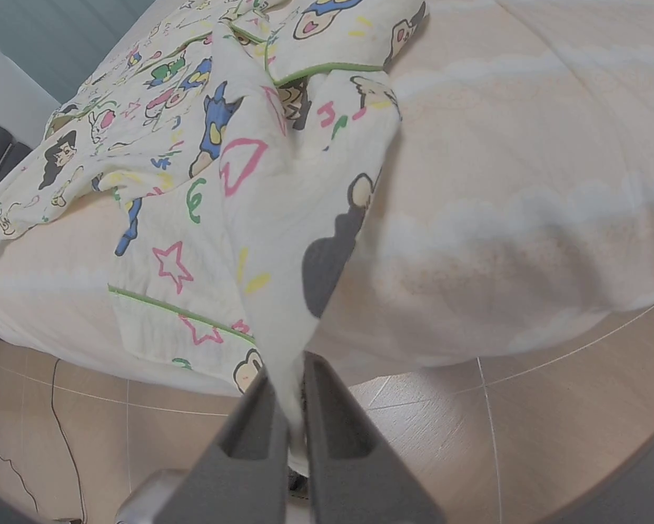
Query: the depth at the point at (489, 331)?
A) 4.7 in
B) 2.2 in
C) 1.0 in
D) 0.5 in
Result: A
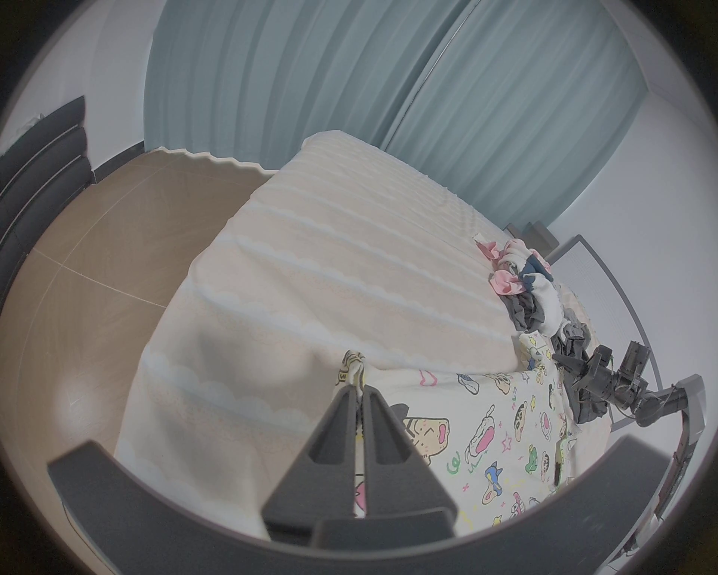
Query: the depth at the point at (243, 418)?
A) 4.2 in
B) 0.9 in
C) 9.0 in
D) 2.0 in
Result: A
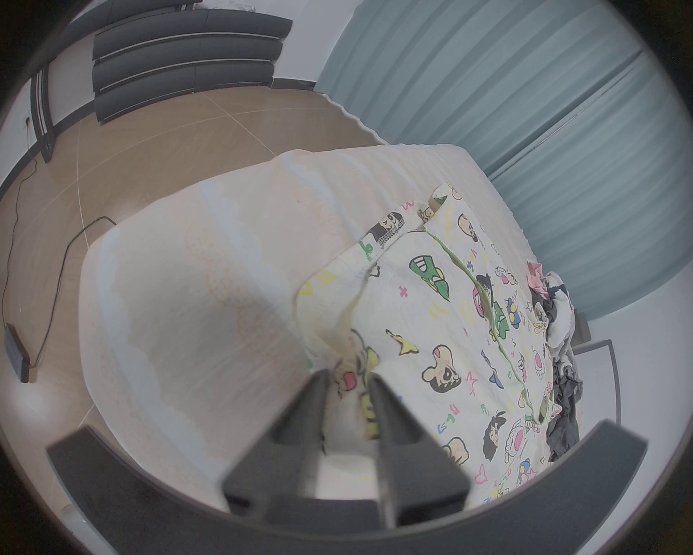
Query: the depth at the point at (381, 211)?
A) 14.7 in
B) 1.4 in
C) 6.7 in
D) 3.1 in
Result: C
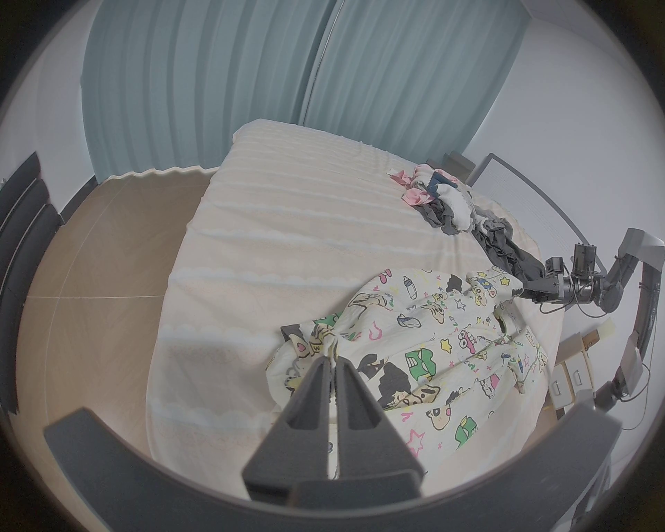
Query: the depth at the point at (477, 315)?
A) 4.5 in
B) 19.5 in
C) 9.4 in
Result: C
